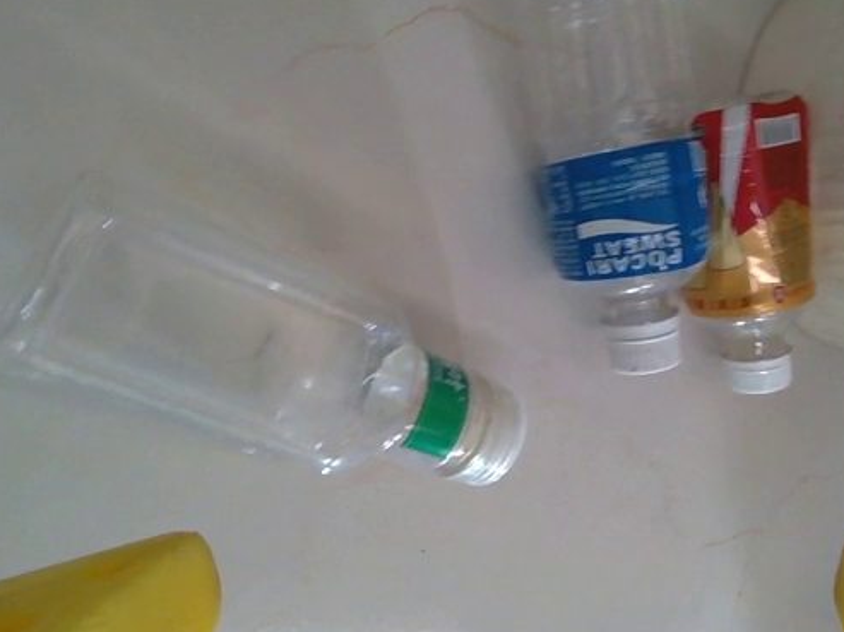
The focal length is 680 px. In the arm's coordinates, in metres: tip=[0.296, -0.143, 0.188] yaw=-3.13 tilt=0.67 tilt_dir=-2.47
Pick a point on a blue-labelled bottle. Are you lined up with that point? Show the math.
Blue-labelled bottle: pixel (618, 165)
Where the gripper would land if lowered straight down: (270, 397)
Offset right in the image ≈ 0.111 m
Offset up in the image ≈ 0.081 m
Image right, in the arm's axes = (cos(yaw), sin(yaw)) = (cos(-3.13), sin(-3.13)) = (-1.000, -0.012)
Image up, in the arm's axes = (-sin(yaw), cos(yaw)) = (0.012, -1.000)
Move = offset right × image right + offset up × image up = 0.111 × (-1.000, -0.012) + 0.081 × (0.012, -1.000) = (-0.110, -0.082) m
Target = tip + move = (0.296, -0.143) + (-0.110, -0.082) = (0.186, -0.225) m
Length of the move = √((-0.110)² + (-0.082)²) = 0.137 m
Lined up (within 0.02 m)? 0.137 ≥ 0.02, so no
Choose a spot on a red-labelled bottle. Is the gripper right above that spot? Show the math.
Red-labelled bottle: pixel (750, 232)
Where the gripper would land if lowered straight down: (270, 397)
Offset right in the image ≈ 0.183 m
Offset up in the image ≈ 0.059 m
Image right, in the arm's axes = (cos(yaw), sin(yaw)) = (cos(-3.13), sin(-3.13)) = (-1.000, -0.012)
Image up, in the arm's axes = (-sin(yaw), cos(yaw)) = (0.012, -1.000)
Move = offset right × image right + offset up × image up = 0.183 × (-1.000, -0.012) + 0.059 × (0.012, -1.000) = (-0.182, -0.061) m
Target = tip + move = (0.296, -0.143) + (-0.182, -0.061) = (0.114, -0.204) m
Length of the move = √((-0.182)² + (-0.061)²) = 0.192 m
Lined up (within 0.02 m)? 0.192 ≥ 0.02, so no
